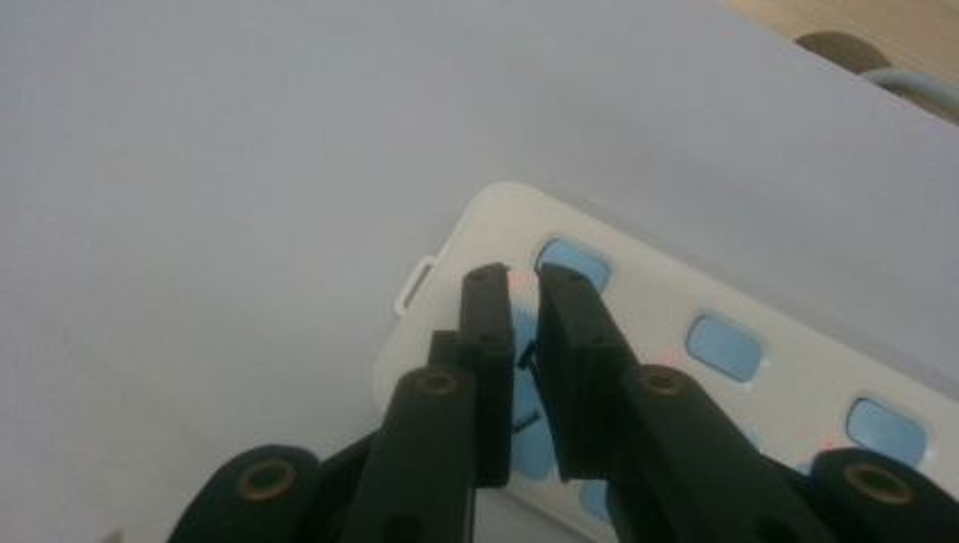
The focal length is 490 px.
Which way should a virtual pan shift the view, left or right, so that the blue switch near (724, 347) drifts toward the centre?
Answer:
right
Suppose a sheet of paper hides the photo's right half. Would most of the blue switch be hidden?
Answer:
yes
